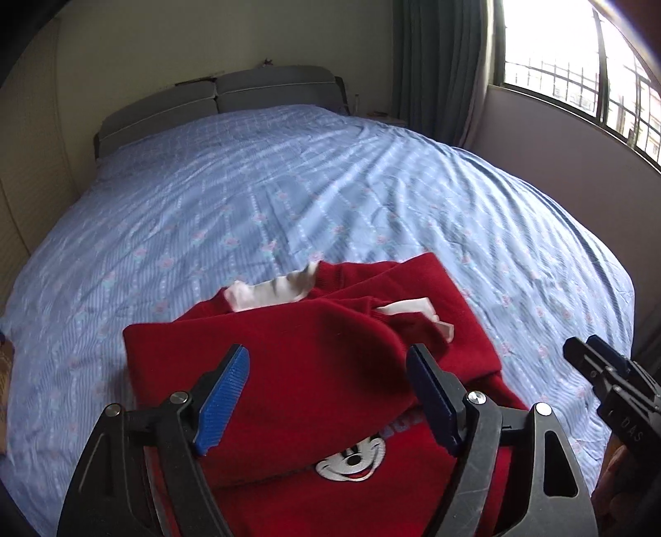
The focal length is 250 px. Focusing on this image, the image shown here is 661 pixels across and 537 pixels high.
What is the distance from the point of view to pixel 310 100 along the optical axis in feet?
4.723

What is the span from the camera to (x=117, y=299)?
0.265 meters

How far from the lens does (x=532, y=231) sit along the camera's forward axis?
38.8 cm

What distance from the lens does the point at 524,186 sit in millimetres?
571

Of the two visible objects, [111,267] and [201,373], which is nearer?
[201,373]

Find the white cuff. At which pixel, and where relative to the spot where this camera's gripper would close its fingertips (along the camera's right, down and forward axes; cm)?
[413,305], offset (8.0, -1.2, 9.4)

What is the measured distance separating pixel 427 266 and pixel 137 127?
1.863m

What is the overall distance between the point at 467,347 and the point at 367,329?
110 mm

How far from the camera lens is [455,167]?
0.610 metres

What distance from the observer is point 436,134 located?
1618 millimetres

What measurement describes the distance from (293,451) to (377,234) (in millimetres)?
298

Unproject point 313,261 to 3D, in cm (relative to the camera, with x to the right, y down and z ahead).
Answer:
(-1.7, -2.3, 31.3)

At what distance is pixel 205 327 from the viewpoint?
0.193 meters

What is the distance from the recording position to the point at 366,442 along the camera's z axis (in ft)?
0.571

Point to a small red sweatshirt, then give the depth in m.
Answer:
(313, 371), 0.181 m

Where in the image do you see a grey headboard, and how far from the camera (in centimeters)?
(215, 98), 126.4 centimeters

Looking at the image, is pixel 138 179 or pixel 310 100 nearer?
pixel 138 179

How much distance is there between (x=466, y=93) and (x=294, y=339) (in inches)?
72.80

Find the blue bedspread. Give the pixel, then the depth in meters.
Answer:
(288, 198), 0.427 meters

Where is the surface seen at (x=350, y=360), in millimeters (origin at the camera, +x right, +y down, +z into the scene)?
(18, 61, 188)

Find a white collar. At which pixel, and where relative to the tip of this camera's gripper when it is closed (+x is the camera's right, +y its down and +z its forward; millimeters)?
(269, 291), offset (-64, -23, 145)

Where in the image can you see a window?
[578, 78]

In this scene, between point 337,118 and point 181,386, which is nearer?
point 181,386
